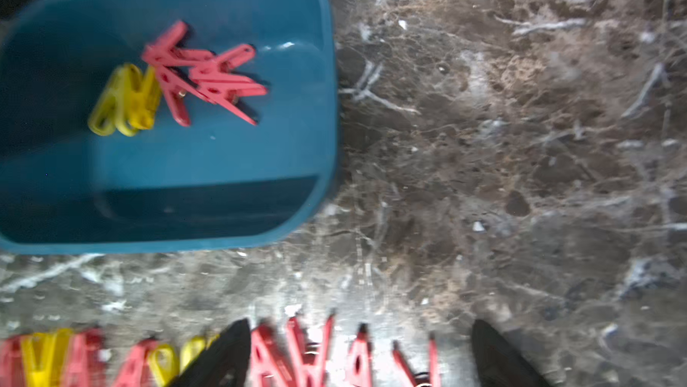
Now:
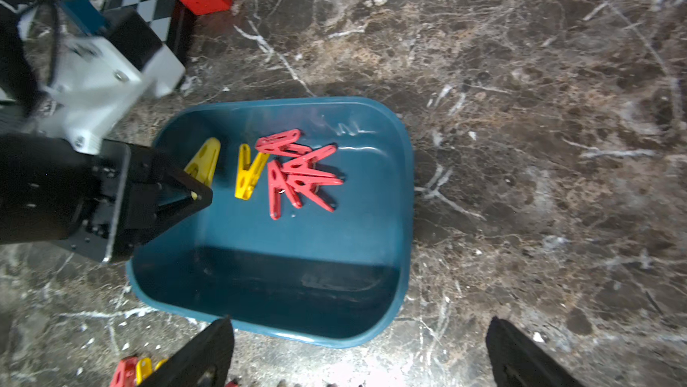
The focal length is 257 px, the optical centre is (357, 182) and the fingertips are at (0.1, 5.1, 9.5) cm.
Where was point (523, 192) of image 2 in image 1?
[457, 79]
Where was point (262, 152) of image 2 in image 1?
[152, 64]
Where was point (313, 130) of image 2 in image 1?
[219, 29]
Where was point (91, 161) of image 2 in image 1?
out of view
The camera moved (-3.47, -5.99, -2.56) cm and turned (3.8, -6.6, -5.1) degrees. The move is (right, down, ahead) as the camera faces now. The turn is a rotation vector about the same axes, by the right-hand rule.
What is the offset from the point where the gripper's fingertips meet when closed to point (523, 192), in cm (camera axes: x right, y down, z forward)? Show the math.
In image 1: (457, 79)
Lens distortion: small, but non-square pixels can throw off triangulation
Depth by eye: about 21.6 cm
Right of the camera = (x - centre x) * depth / focal length = (523 - 357) * 21.6 / 257 = 14.0 cm
Down from the camera = (y - centre y) * depth / focal length = (192 - 182) * 21.6 / 257 = 0.8 cm
Offset = (right, down, depth) - fingertips = (14.0, 0.8, 21.6) - (0.1, 5.1, 9.5) = (13.9, -4.3, 12.1) cm
Between the fingers? no
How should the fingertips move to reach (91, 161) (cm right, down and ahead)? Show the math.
In image 1: out of view, so can't triangulate
Depth by eye: about 15.3 cm
Right of the camera = (x - centre x) * depth / focal length = (91 - 357) * 15.3 / 257 = -15.8 cm
Down from the camera = (y - centre y) * depth / focal length = (161 - 182) * 15.3 / 257 = -1.3 cm
Offset = (right, down, depth) - fingertips = (-15.8, -1.3, 15.3) - (0.1, 5.1, 9.5) = (-15.9, -6.4, 5.8) cm
Between the fingers? no
